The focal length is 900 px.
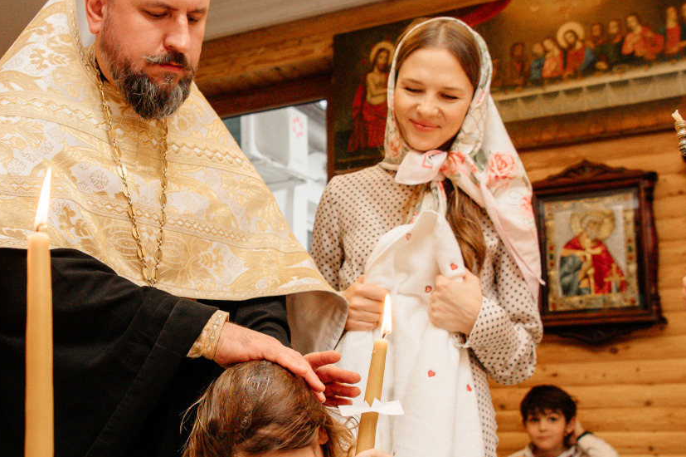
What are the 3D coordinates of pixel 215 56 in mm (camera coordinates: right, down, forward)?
(-797, -1060, 5604)

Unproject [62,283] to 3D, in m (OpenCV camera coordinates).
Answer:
(-0.44, 0.08, 1.36)

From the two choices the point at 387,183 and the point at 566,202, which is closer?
the point at 387,183

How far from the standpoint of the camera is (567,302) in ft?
14.5

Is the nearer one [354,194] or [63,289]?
[63,289]

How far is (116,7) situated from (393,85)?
0.84 meters

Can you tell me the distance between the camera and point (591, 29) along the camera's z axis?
4.62 meters

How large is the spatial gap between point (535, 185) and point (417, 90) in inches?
99.1

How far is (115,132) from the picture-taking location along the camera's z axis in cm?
164

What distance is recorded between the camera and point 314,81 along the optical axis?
552 centimetres

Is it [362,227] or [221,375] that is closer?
[221,375]

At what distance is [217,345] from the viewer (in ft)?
4.36

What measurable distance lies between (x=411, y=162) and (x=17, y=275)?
1033 millimetres

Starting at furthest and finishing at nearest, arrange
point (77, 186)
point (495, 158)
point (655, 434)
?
point (655, 434)
point (495, 158)
point (77, 186)

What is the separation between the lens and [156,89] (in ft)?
5.30

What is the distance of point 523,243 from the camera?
6.87 feet

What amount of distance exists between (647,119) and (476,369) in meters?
2.75

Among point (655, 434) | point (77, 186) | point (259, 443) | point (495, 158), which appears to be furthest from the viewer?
point (655, 434)

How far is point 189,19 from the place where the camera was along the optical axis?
5.35ft

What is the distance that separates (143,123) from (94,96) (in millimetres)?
107

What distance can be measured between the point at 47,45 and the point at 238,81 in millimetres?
3975

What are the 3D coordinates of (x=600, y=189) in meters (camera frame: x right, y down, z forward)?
(1.21, -0.18, 4.45)

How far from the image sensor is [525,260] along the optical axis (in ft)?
6.90
